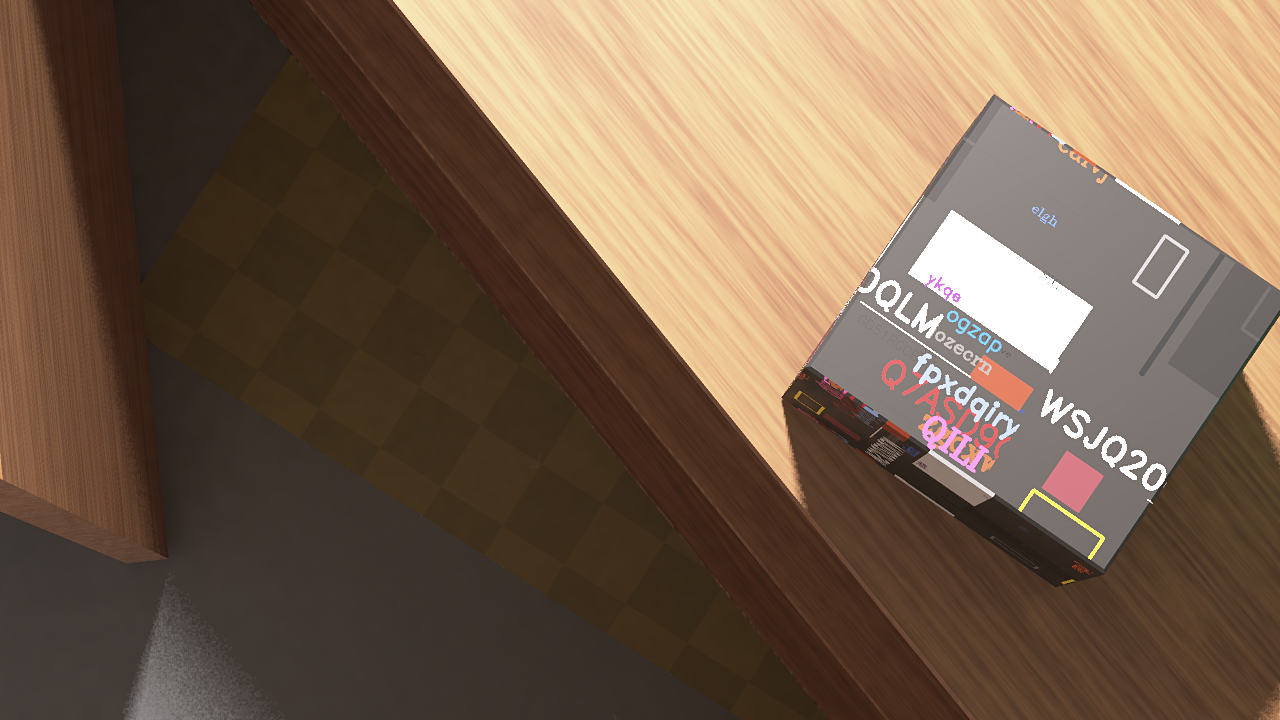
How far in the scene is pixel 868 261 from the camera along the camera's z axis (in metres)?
0.863

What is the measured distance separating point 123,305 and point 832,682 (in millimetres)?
264

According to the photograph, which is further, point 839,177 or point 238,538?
point 238,538

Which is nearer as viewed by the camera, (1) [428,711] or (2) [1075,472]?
(2) [1075,472]

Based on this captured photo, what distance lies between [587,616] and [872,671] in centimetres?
22.2

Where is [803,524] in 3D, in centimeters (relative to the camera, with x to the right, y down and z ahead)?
(4.6, 4.6, 105.5)

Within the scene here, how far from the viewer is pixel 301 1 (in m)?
1.266

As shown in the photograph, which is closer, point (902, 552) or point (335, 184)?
point (902, 552)

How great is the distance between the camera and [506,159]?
1063 millimetres

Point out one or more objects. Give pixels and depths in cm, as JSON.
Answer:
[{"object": "box", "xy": [1036, 348], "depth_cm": 78.7}]

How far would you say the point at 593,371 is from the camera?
1.257 meters

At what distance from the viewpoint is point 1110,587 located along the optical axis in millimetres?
858

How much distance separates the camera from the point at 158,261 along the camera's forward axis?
126.6cm

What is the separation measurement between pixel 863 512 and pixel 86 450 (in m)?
0.270

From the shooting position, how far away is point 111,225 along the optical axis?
1.179 m

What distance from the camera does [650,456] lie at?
125.5cm

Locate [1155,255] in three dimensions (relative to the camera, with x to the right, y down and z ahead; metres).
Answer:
(0.108, -0.022, 0.790)

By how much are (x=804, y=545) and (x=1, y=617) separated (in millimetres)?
327
